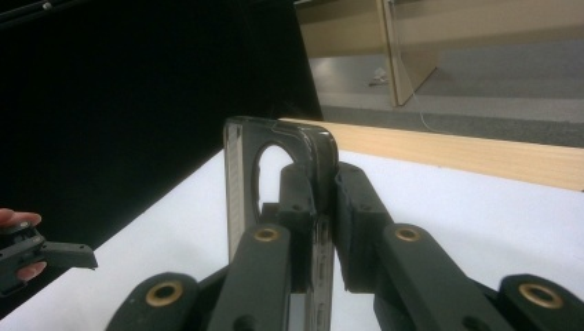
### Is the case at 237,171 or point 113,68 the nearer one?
The case at 237,171, by the look of it.

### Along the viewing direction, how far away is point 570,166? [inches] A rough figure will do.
Maybe 13 inches.

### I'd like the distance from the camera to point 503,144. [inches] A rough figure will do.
Roughly 15 inches.

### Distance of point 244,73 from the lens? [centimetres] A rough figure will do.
About 150 centimetres.

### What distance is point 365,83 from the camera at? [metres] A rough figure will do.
I'd say 2.18 metres.

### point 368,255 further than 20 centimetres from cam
no

